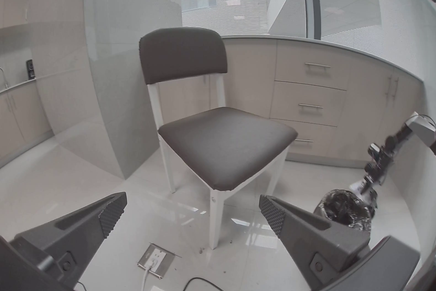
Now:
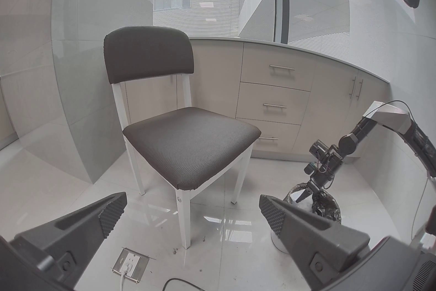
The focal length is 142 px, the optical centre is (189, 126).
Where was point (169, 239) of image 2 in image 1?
[197, 239]
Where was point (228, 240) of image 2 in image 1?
[253, 244]
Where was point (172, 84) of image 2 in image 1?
[205, 84]
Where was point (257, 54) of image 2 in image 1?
[291, 52]
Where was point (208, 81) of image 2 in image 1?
[241, 80]
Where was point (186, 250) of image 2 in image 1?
[212, 251]
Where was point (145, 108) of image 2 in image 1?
[177, 107]
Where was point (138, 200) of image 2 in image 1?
[168, 198]
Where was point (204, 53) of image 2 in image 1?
[236, 52]
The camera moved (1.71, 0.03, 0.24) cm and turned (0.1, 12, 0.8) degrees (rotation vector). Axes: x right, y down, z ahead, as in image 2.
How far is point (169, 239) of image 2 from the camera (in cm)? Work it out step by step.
Same point in image 1: (197, 239)
Lens distortion: too large to triangulate
Estimated depth ≈ 51.1 cm
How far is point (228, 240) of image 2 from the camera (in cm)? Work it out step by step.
Same point in image 1: (253, 244)
Lens distortion: too large to triangulate
Estimated depth ≈ 50.6 cm
